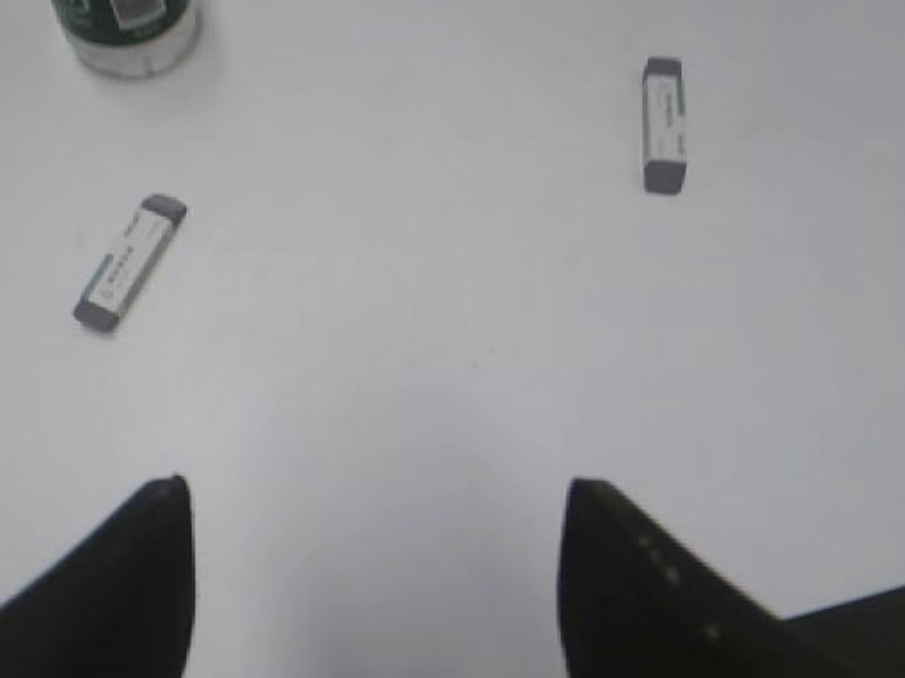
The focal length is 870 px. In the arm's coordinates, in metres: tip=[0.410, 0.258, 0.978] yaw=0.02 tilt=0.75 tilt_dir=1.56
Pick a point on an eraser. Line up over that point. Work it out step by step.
Eraser: at (112, 290)
Going straight down, the gripper lands at: (344, 612)
Gap right in the picture ≈ -0.094 m
Gap up in the picture ≈ 0.119 m
Picture right, in the arm's axes = (cos(yaw), sin(yaw)) = (cos(0.02), sin(0.02)) = (1.000, 0.020)
Picture up, in the arm's axes = (-sin(yaw), cos(yaw)) = (-0.020, 1.000)
Move = gap right * picture right + gap up * picture up = -0.094 * (1.000, 0.020) + 0.119 * (-0.020, 1.000) = (-0.096, 0.117) m
New position = tip + move = (0.410, 0.258) + (-0.096, 0.117) = (0.314, 0.375) m
Length of the move = sqrt((-0.096)^2 + 0.117^2) = 0.151 m
Lined up already (within 0.02 m)? 0.151 >= 0.02, so no
